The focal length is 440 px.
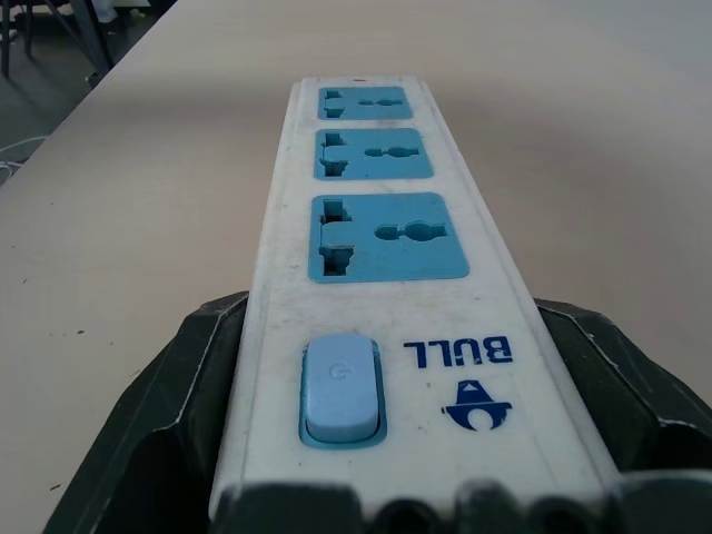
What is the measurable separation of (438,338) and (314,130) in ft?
0.283

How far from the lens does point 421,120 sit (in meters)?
0.140

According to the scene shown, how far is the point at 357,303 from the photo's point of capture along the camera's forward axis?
8.0 cm

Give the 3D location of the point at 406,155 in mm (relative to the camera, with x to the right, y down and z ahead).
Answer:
(16, -32, 127)

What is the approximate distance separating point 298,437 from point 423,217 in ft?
0.185

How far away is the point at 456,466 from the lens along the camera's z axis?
0.060m

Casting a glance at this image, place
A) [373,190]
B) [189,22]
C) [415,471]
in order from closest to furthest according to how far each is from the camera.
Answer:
[415,471]
[373,190]
[189,22]

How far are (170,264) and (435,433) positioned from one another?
0.379ft

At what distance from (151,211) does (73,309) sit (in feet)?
0.173

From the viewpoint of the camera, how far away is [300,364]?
2.79 inches

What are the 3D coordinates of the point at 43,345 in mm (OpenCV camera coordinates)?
(-87, 22, 123)

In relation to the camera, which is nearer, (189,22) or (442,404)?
(442,404)

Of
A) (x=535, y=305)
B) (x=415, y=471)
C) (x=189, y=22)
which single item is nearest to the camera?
(x=415, y=471)

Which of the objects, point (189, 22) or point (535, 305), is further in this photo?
point (189, 22)

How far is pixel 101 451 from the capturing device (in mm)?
57

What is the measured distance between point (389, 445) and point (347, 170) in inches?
2.93

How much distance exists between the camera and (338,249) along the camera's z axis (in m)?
0.092

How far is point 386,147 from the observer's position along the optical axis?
0.412 feet

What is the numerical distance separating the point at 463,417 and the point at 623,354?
2.7cm

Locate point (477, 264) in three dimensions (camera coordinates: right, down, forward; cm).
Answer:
(2.5, 0.0, 8.7)

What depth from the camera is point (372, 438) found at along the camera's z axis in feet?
0.207

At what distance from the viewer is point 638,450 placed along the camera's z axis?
0.201 ft

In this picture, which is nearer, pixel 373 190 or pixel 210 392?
pixel 210 392
